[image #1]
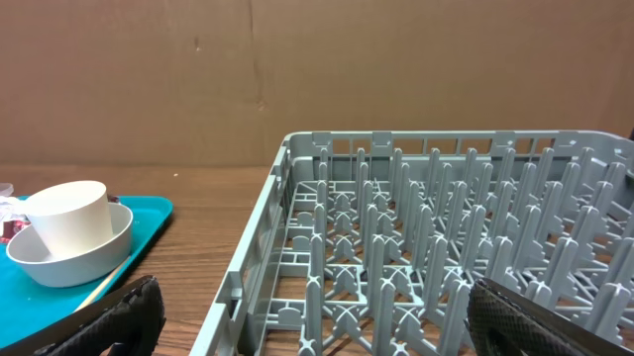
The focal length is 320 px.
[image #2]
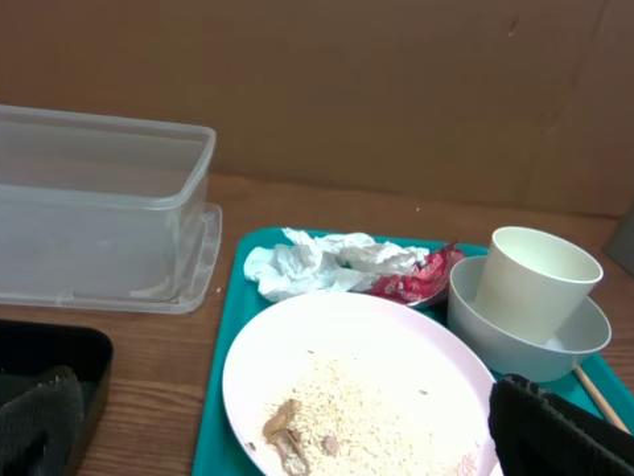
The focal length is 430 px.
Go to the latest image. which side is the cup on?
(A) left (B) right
B
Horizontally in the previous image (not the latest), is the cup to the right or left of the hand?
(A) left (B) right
A
